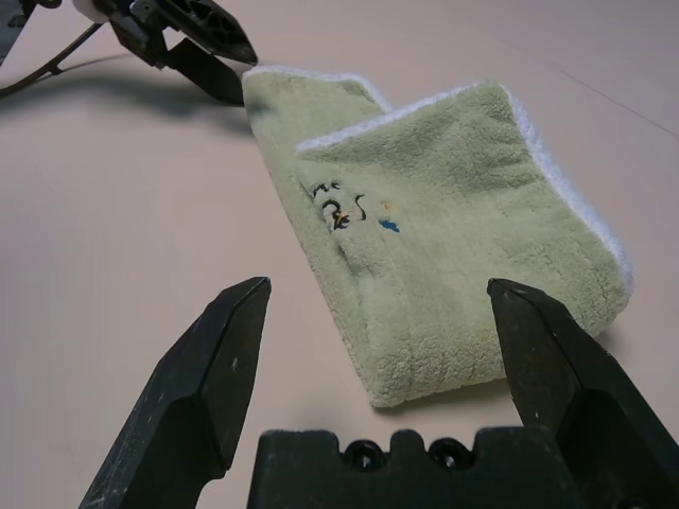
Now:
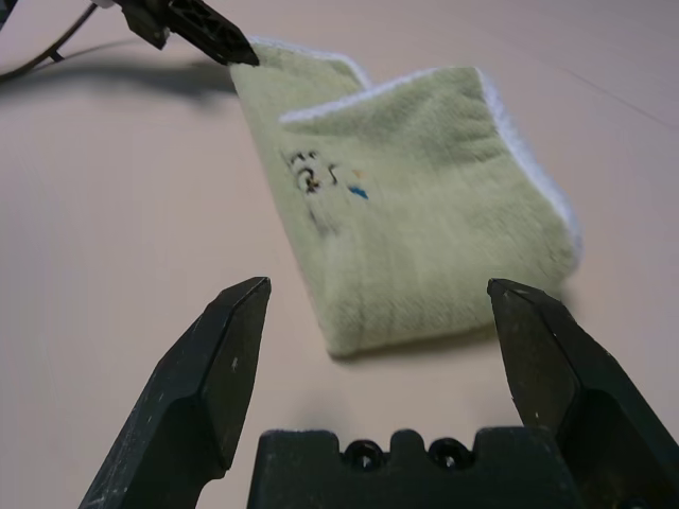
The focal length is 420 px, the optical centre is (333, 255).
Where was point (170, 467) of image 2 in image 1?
on the gripper
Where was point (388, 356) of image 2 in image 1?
[434, 407]
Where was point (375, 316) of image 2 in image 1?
[424, 367]
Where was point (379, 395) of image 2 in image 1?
hidden
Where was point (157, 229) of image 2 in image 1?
[173, 265]
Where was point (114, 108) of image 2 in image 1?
[117, 127]
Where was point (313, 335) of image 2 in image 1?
[352, 385]
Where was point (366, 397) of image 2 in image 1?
hidden
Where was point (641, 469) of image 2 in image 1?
on the gripper
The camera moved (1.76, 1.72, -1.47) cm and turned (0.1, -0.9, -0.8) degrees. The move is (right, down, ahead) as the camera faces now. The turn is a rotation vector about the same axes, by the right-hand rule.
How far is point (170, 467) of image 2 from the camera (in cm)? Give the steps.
In image 1: it moves with the camera, so can't triangulate
Depth ≈ 7.0 cm
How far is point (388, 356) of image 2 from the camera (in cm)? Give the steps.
In image 1: (434, 407)
Lens distortion: small
Without the rotation = (434, 407) rotated by (-0.1, 0.9, 0.8) degrees = (439, 410)
Disparity in y = 410 - 356 = 54 px
Pixels from centre = 410 - 255 = 155 px
Depth = (focal length * move down - pixels from centre * move ahead) / disparity = (420 * 1.72 - 155 * (-1.47)) / 54 = (722.4 - (-227.85)) / 54 = 950.25 / 54 = 17.6 cm
